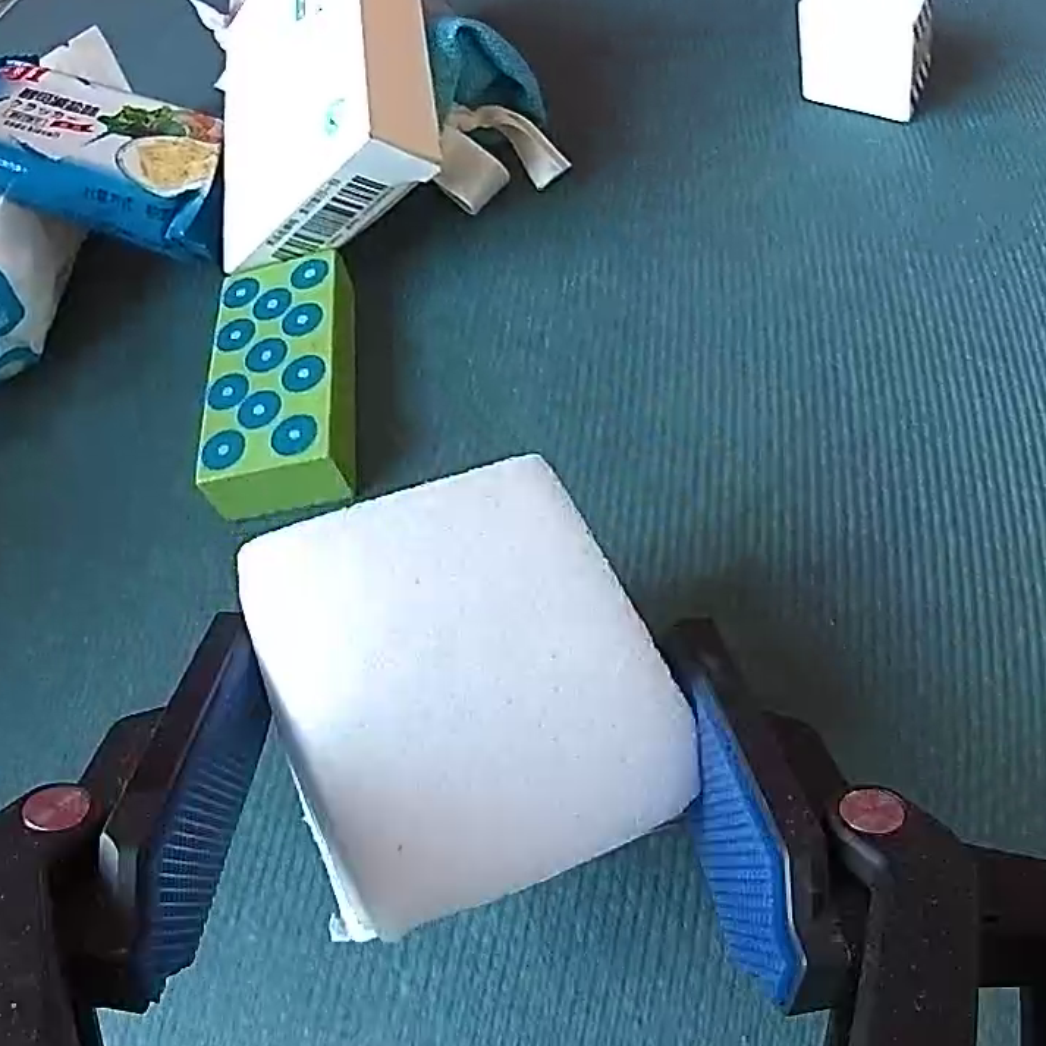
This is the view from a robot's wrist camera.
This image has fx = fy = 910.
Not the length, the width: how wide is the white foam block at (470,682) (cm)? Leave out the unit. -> 4.6
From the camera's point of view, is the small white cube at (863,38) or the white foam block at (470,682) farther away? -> small white cube
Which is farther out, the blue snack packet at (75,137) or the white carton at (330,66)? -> blue snack packet
